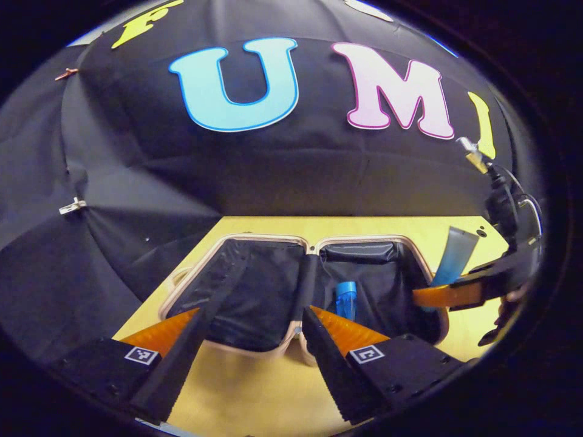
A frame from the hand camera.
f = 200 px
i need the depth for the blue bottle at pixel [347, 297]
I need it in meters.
About 0.326m.
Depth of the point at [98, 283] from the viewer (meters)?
Its depth is about 0.380m.
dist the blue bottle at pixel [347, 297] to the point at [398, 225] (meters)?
Looks like 0.394m.
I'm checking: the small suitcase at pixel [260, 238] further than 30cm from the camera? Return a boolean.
True
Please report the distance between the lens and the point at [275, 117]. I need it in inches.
16.0in.
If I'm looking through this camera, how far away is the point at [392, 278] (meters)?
I'd say 0.371m.
